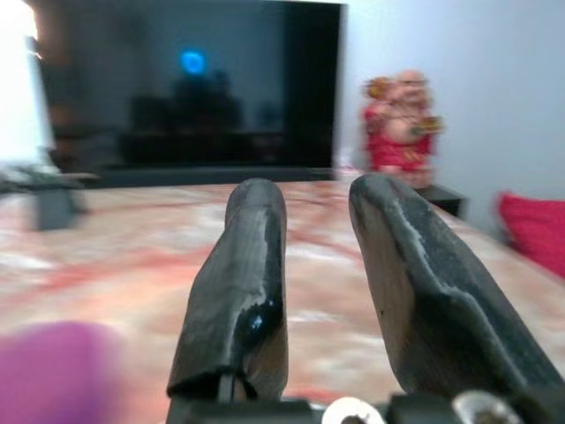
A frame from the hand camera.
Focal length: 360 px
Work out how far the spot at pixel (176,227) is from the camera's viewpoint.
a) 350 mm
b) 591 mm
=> b
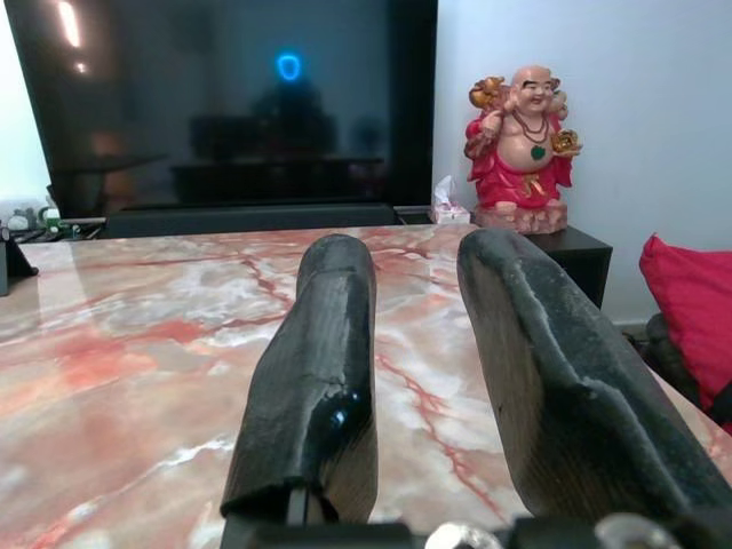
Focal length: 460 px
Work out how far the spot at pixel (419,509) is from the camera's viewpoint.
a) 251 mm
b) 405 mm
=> a
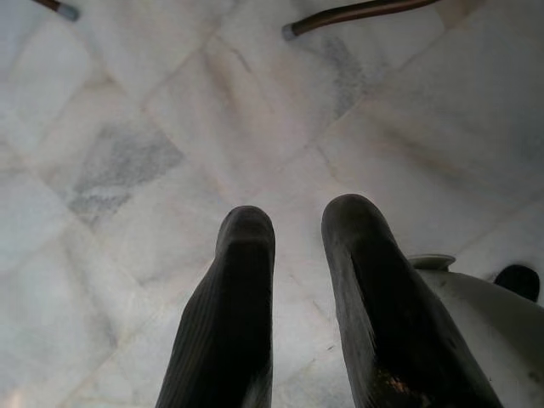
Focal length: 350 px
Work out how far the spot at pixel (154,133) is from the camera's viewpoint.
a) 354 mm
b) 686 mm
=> b
